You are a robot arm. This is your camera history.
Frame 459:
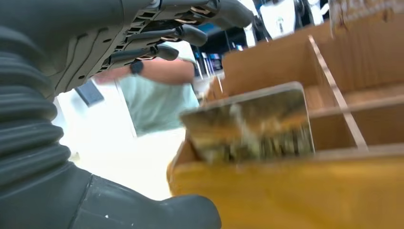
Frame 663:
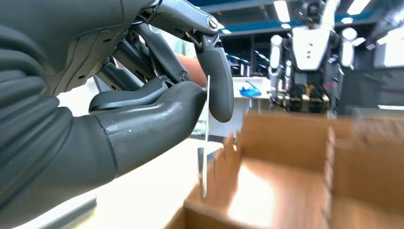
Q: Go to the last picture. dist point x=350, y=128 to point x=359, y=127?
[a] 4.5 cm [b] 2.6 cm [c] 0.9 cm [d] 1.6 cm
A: [b] 2.6 cm
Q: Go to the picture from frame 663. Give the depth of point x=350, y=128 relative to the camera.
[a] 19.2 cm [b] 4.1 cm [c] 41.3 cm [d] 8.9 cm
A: [a] 19.2 cm
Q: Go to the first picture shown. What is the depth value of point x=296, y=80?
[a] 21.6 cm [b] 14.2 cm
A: [a] 21.6 cm
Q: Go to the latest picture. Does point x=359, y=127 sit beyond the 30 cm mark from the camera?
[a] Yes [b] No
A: [b] No
